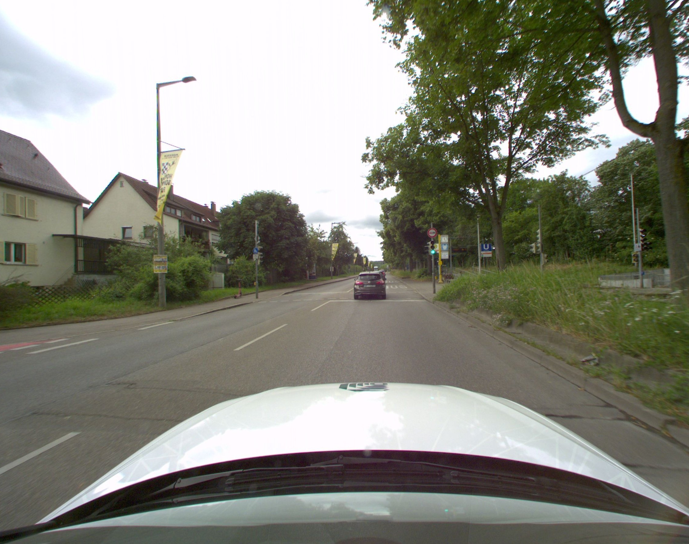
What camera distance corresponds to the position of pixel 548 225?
34285 millimetres

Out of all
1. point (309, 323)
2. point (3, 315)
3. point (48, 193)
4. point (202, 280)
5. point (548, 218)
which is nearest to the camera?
point (309, 323)

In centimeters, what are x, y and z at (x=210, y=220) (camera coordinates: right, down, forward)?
(-1911, -725, 4355)

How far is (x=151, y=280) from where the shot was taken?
1488 cm

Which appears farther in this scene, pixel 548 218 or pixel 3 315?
pixel 548 218

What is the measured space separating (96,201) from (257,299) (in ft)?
83.6

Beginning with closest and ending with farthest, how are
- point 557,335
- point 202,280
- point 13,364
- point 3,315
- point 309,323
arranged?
1. point 557,335
2. point 13,364
3. point 309,323
4. point 3,315
5. point 202,280

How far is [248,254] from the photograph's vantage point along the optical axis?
28694 millimetres

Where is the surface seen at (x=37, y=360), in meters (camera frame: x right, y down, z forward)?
(-6.13, 1.75, 6.28)

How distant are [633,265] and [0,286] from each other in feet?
126

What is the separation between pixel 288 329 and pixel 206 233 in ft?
108

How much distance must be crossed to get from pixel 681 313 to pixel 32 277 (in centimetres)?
2932

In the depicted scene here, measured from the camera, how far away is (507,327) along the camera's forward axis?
6651 mm

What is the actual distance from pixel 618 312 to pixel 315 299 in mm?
13848

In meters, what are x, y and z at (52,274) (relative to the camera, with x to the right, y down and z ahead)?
(-19.71, 0.17, 21.14)

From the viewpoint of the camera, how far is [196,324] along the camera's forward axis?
398 inches

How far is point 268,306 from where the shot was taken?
1473 centimetres

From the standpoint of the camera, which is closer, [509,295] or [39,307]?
[509,295]

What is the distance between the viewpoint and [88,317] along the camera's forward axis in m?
11.7

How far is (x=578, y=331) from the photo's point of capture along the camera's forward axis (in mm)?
4455

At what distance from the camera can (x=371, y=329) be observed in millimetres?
7850

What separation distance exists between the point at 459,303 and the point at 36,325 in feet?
47.9
